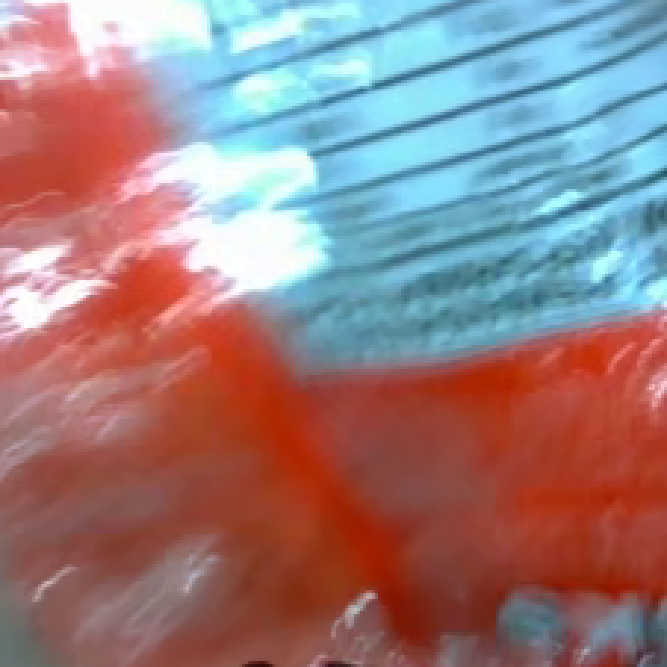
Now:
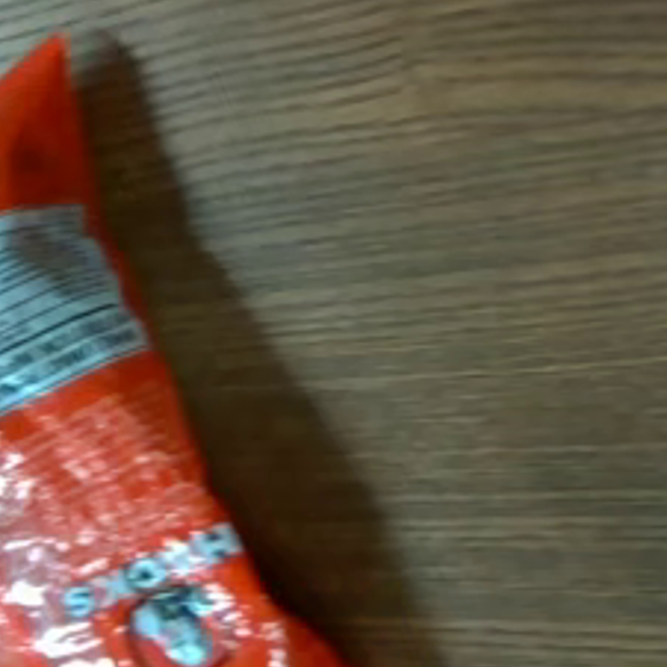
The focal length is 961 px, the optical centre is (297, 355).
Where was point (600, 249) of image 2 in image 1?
out of view
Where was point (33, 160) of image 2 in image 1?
out of view
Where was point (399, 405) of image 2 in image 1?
out of view
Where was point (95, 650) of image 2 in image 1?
out of view
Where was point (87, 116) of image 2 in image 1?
out of view
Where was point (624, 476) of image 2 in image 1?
out of view
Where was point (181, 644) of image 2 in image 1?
out of view
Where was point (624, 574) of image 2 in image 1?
out of view
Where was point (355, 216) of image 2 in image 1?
out of view
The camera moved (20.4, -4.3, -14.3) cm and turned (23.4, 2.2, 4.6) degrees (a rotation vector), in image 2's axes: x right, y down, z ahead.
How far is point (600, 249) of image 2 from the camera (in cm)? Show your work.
Match in image 1: out of view, so can't triangulate
Depth by eye ~ 16.5 cm
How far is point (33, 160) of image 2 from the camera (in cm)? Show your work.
Match in image 1: out of view, so can't triangulate
Depth by eye ~ 16.6 cm
